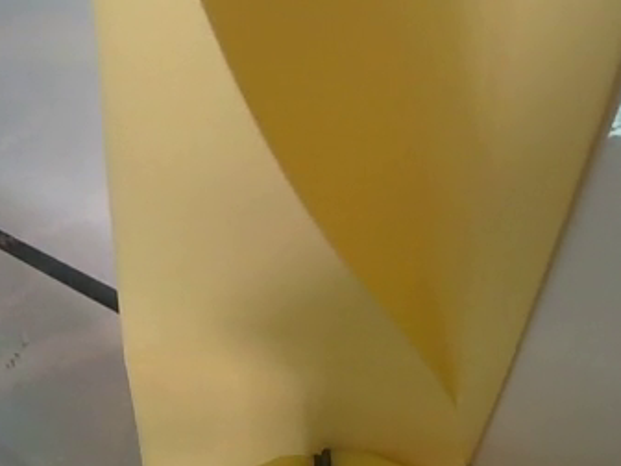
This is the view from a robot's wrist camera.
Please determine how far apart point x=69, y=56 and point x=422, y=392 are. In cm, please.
approx 7.8 cm
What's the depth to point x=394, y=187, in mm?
84 mm from the camera.
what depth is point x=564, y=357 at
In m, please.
I'd say 0.074 m.
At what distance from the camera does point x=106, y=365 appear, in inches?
Point x=106, y=365 sits about 5.0 in away.
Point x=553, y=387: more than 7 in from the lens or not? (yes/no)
No
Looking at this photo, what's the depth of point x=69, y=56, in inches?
Its depth is about 4.6 in.
